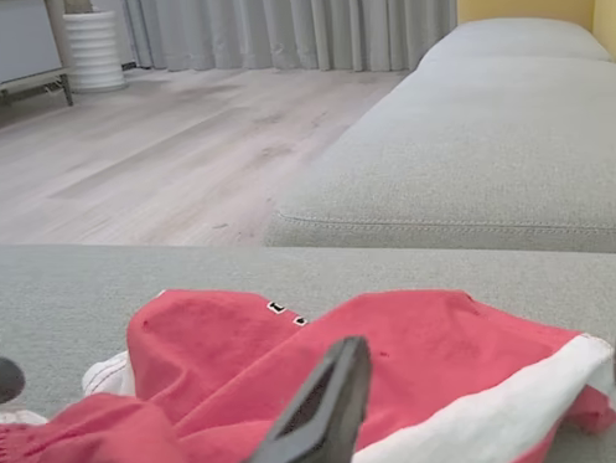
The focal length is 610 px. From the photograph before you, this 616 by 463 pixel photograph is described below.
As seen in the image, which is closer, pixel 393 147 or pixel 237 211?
pixel 393 147

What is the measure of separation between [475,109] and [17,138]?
215.8 centimetres

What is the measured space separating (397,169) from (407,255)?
26.5cm

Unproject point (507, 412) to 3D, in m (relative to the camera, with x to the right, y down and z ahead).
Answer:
(0.064, 0.060, 0.191)

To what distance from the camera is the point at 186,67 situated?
4.084m

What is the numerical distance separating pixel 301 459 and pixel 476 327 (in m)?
0.180

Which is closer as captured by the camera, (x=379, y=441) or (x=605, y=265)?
(x=379, y=441)

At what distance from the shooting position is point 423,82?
119.8 centimetres

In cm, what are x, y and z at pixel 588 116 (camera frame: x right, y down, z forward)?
(39.5, -17.2, 83.4)

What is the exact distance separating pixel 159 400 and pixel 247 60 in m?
3.868

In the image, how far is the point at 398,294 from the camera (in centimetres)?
26.3

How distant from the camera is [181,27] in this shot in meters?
4.004

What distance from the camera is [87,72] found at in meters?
3.392

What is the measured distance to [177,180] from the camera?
77.72 inches

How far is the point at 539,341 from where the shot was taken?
23.8cm

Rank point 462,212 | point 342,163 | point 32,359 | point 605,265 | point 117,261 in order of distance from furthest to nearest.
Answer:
1. point 342,163
2. point 462,212
3. point 117,261
4. point 605,265
5. point 32,359

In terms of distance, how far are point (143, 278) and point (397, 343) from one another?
0.244m

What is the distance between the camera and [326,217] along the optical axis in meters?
0.649

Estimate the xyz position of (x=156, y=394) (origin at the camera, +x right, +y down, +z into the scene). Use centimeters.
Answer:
(-5.7, 6.3, 25.5)

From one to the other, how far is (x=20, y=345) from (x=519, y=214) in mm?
423

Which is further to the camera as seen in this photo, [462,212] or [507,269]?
[462,212]

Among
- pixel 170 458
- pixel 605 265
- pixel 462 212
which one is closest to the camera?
pixel 170 458

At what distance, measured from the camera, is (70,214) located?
1.779 meters
